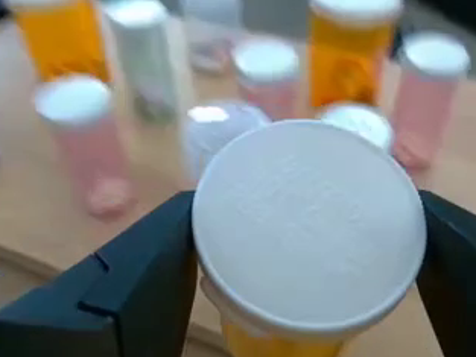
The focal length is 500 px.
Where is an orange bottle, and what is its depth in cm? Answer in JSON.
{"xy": [295, 260], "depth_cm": 8.6}
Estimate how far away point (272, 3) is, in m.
2.193
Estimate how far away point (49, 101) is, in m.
0.187
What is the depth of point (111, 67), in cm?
30.6
